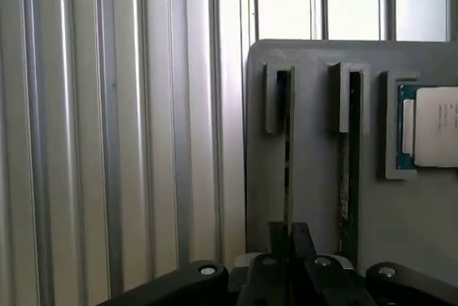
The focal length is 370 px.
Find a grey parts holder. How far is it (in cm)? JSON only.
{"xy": [449, 226], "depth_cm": 21.0}
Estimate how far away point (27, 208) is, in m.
0.208
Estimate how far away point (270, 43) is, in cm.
20.4
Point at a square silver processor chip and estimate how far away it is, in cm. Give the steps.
Location: (449, 112)
Edge pixels: (449, 87), (449, 167)
Apparent span = 167 - 87 = 80 px
Actual span: about 4.2 cm
Distance = focal length * actual span / apparent span = 370 * 4.2 / 80 = 19.4 cm
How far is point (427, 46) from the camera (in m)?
0.206
